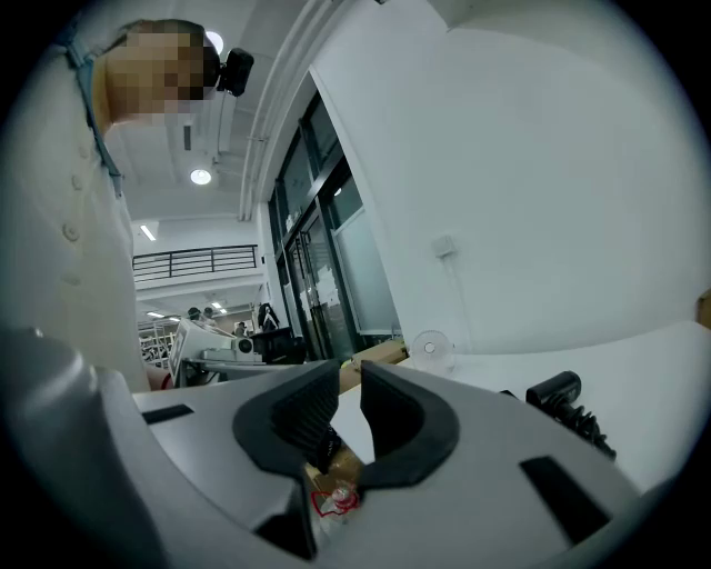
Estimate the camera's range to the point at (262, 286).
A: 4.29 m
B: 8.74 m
A
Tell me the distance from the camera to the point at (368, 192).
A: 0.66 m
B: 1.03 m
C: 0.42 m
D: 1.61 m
B
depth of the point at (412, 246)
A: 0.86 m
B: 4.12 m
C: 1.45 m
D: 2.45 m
A
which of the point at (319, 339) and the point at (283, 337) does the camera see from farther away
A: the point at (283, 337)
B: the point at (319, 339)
B
